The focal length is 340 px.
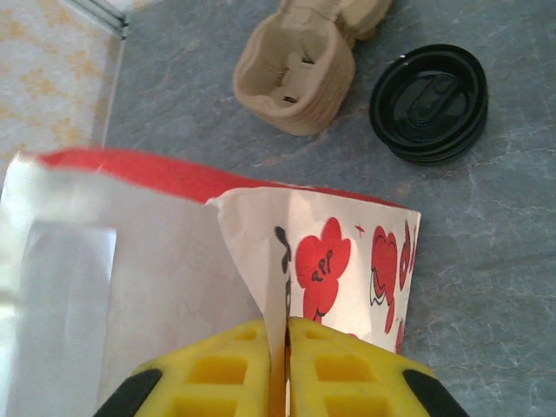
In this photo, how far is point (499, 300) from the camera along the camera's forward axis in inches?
10.96

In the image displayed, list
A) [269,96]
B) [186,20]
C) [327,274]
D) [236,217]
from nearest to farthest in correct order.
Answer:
[236,217], [327,274], [269,96], [186,20]

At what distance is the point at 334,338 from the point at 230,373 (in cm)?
2.4

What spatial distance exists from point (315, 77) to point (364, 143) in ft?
0.31

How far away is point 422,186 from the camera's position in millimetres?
325

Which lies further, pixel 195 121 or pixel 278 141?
pixel 195 121

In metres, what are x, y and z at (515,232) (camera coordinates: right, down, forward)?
(0.195, 0.022, 0.280)

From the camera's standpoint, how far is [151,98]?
57.6 cm

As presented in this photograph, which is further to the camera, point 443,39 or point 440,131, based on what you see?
point 443,39

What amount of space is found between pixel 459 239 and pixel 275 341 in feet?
0.90

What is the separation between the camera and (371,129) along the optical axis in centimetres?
36.2

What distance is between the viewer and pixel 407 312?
312 mm

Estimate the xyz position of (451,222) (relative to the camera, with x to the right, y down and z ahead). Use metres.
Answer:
(0.154, 0.016, 0.307)

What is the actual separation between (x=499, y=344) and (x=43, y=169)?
330 millimetres

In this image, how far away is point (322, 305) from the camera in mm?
111

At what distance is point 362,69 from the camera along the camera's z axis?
1.244 feet

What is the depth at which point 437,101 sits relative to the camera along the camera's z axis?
0.28 metres

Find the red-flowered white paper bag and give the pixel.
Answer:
(347,261)
